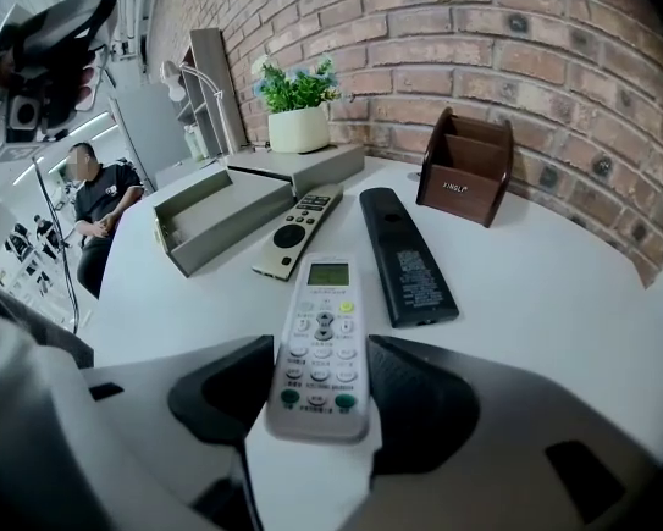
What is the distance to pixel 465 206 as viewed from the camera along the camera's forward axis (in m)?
0.197

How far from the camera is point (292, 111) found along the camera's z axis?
25.4 cm

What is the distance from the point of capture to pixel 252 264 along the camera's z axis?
0.184 meters

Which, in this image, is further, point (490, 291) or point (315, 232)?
point (315, 232)

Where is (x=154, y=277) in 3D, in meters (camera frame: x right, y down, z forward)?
(-0.226, 0.021, 0.181)

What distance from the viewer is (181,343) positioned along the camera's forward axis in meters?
0.125

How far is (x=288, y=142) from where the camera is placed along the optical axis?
294 mm

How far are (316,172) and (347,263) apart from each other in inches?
7.42

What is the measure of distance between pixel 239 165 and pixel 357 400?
398 millimetres

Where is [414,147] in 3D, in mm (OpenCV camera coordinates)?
(179, -244, 328)

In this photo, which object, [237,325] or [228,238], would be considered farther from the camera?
[228,238]

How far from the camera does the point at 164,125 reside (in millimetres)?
1006

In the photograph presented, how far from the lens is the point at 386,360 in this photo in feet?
0.261

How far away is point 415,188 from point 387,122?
0.626ft

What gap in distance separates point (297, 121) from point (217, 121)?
616 mm

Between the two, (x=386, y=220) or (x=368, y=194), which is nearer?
(x=386, y=220)

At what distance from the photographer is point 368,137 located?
0.380 metres

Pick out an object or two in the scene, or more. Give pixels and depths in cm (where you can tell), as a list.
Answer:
- brown wooden holder (465, 164): 19.5 cm
- black remote (405, 256): 14.9 cm
- beige remote (297, 232): 18.6 cm
- white remote control (321, 347): 9.7 cm
- potted plant (297, 101): 24.2 cm
- grey open tray (219, 216)
